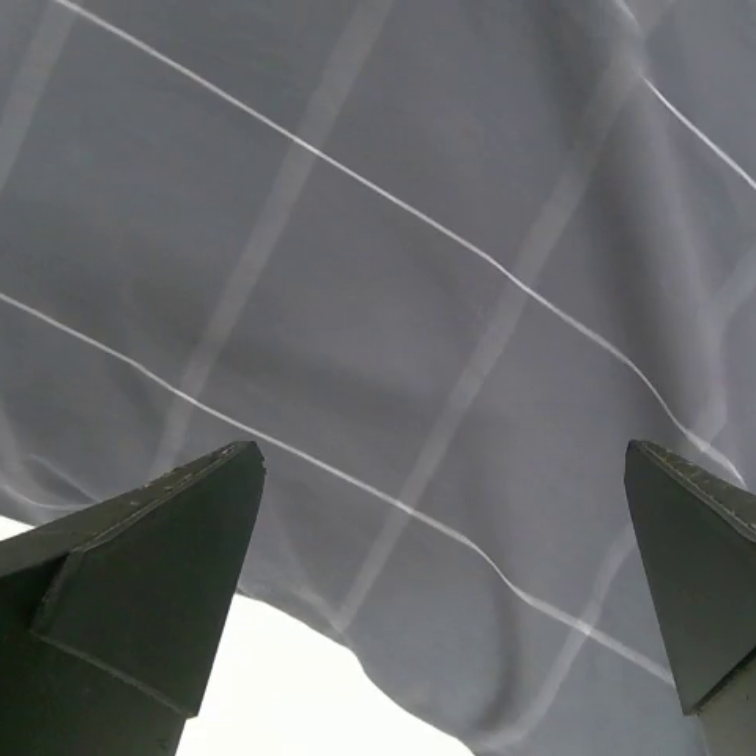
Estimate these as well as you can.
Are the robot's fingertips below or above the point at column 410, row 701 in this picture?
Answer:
above
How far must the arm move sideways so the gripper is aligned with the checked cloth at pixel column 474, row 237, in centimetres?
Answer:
1 centimetre to the right
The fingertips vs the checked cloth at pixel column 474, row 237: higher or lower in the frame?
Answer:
lower
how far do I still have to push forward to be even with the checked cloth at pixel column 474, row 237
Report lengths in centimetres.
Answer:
10 centimetres
